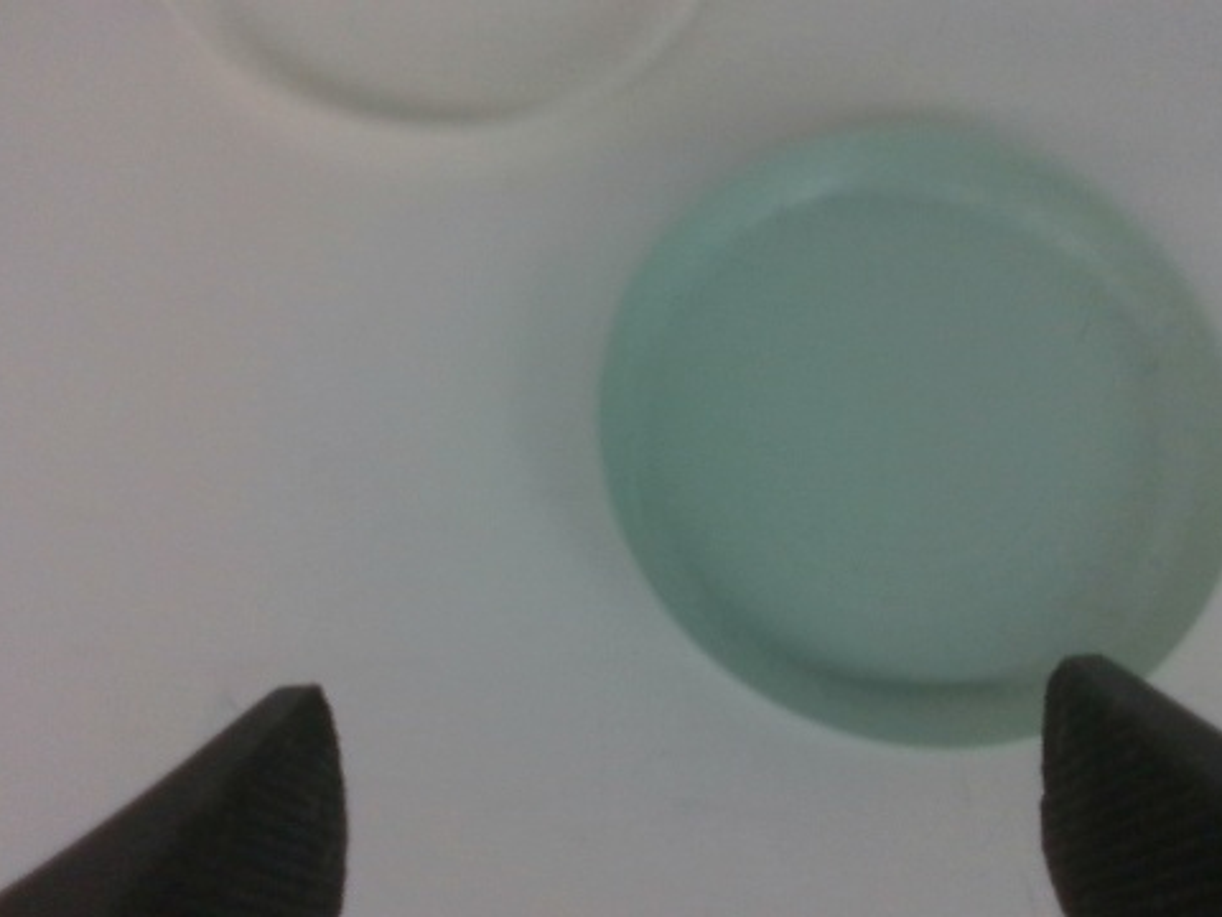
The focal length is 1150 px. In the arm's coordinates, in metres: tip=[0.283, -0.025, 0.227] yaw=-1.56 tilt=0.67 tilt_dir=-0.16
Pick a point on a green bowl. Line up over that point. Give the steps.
Green bowl: at (925, 459)
Spot straight below the gripper: (592, 790)
Error right in the image ≈ 0.101 m
Error up in the image ≈ 0.092 m
Image right, in the arm's axes = (cos(yaw), sin(yaw)) = (cos(-1.56), sin(-1.56)) = (0.011, -1.000)
Image up, in the arm's axes = (-sin(yaw), cos(yaw)) = (1.000, 0.011)
Move = error right · image right + error up · image up = 0.101 · (0.011, -1.000) + 0.092 · (1.000, 0.011) = (0.093, -0.100) m
Target = tip + move = (0.283, -0.025) + (0.093, -0.100) = (0.376, -0.125) m
Length of the move = √(0.093² + (-0.100)²) = 0.137 m
Lined up to begin with (within 0.02 m)? 0.137 ≥ 0.02, so no
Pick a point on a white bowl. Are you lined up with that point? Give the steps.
White bowl: at (449, 52)
Spot straight below the gripper: (592, 790)
Error right in the image ≈ -0.044 m
Error up in the image ≈ 0.230 m
Image right, in the arm's axes = (cos(yaw), sin(yaw)) = (cos(-1.56), sin(-1.56)) = (0.011, -1.000)
Image up, in the arm's axes = (-sin(yaw), cos(yaw)) = (1.000, 0.011)
Move = error right · image right + error up · image up = -0.044 · (0.011, -1.000) + 0.230 · (1.000, 0.011) = (0.230, 0.047) m
Target = tip + move = (0.283, -0.025) + (0.230, 0.047) = (0.513, 0.022) m
Length of the move = √(0.230² + 0.047²) = 0.235 m
Lined up (within 0.02 m)? 0.235 ≥ 0.02, so no
